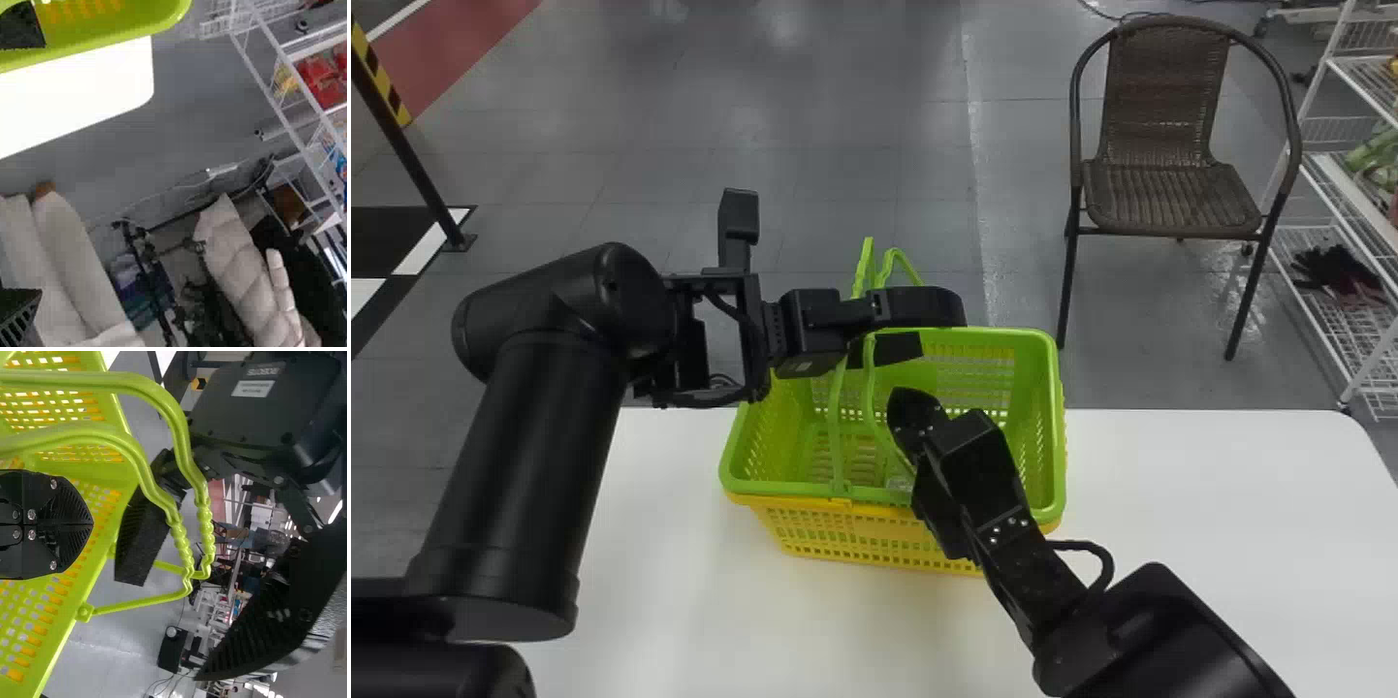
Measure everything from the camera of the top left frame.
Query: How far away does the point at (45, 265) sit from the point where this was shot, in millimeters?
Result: It's 2323mm away.
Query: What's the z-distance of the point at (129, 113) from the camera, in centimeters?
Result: It's roughly 232.1cm from the lens.
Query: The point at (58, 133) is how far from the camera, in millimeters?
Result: 857mm or so.
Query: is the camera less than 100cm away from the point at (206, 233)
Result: No
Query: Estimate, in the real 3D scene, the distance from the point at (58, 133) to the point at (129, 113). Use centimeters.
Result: Approximately 148.0cm.
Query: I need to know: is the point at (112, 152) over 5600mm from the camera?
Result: No
